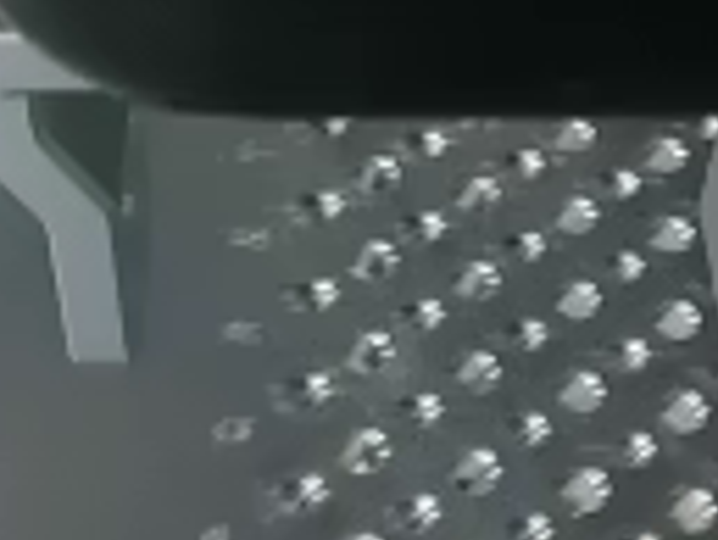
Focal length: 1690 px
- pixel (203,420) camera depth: 11 inches
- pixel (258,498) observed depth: 11 inches
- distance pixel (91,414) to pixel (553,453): 3 inches
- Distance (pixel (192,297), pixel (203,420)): 1 inch
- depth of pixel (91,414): 11 inches
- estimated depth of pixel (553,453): 12 inches
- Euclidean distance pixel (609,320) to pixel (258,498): 3 inches
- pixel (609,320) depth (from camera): 13 inches
